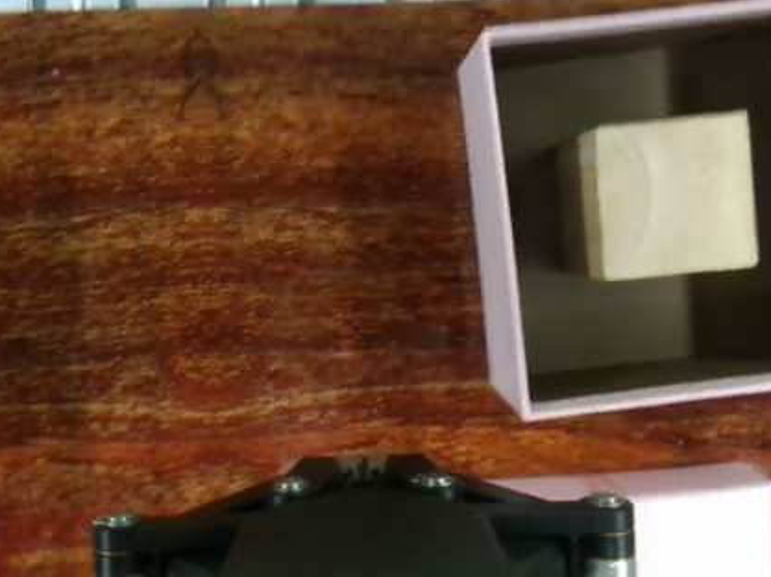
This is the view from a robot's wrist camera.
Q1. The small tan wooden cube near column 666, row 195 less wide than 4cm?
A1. No.

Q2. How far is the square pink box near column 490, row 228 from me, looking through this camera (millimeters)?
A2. 344mm.

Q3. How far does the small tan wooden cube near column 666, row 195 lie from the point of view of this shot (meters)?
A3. 0.325m.

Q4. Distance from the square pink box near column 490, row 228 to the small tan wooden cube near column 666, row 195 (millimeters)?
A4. 69mm.

